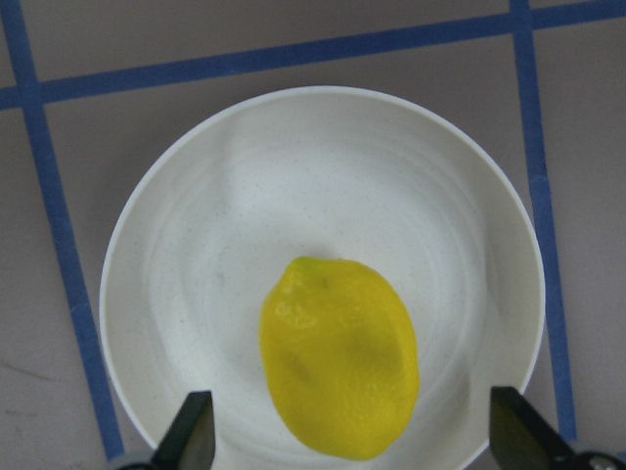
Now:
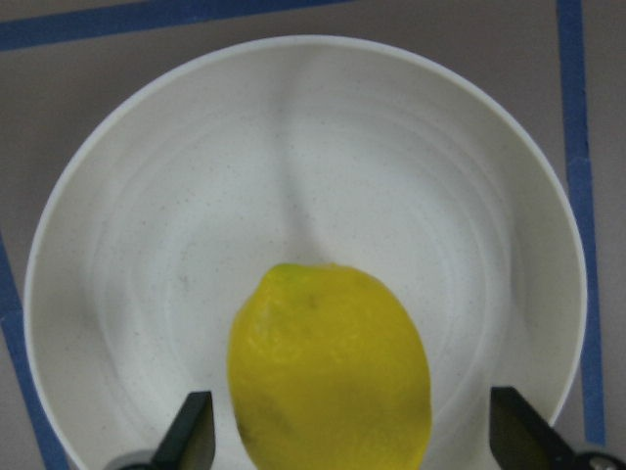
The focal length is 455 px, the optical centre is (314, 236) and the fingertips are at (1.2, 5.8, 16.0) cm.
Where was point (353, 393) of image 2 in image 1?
[356, 349]
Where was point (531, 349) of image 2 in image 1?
[504, 332]
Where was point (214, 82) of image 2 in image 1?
[248, 122]
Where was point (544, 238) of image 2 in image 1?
[510, 240]
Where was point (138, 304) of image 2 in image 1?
[184, 296]
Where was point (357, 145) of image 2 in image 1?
[359, 168]
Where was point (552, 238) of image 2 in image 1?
[515, 240]
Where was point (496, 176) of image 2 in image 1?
[470, 192]
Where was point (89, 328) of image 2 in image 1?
[145, 315]
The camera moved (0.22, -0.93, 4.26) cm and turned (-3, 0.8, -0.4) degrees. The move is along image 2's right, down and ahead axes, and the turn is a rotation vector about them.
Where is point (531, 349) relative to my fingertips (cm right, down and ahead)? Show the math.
In image 1: (504, 332)
Lens distortion: small
Corrected for the turn = (504, 332) rotated by (3, -0.8, 0.4) degrees = (494, 308)
Disparity in y = 308 - 349 = -41 px
Pixels from centre = 308 - 236 = 72 px
Depth = (focal length × move down - pixels from centre × move ahead) / disparity = (455 × (-0.93) - 72 × 4.26) / (-41) = (-423.15 - 306.72) / (-41) = -729.87 / (-41) = 17.8 cm
Right of the camera = (x - centre x) × depth / focal length = (531 - 314) × 17.8 / 455 = 8.5 cm
Down from the camera = (y - centre y) × depth / focal length = (349 - 236) × 17.8 / 455 = 4.4 cm
From the fingertips = (right, down, depth) - fingertips = (8.5, 4.4, 17.8) - (1.2, 5.8, 16.0) = (7.3, -1.4, 1.8) cm
Between the fingers? no
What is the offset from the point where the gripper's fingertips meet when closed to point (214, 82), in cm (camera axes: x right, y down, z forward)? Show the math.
In image 1: (248, 122)
Lens distortion: small
Corrected for the turn = (248, 122) rotated by (3, -0.8, 0.4) degrees = (241, 96)
Disparity in x = 241 - 214 = 27 px
Pixels from centre = 241 - 314 = -73 px
Depth = (focal length × move right - pixels from centre × move ahead) / disparity = (455 × 0.22 - (-73) × 4.26) / 27 = (100.1 - (-310.98)) / 27 = 411.08 / 27 = 15.2 cm
Right of the camera = (x - centre x) × depth / focal length = (214 - 314) × 15.2 / 455 = -3.3 cm
Down from the camera = (y - centre y) × depth / focal length = (82 - 236) × 15.2 / 455 = -5.1 cm
From the fingertips = (right, down, depth) - fingertips = (-3.3, -5.1, 15.2) - (1.2, 5.8, 16.0) = (-4.5, -10.9, -0.8) cm
Between the fingers? no
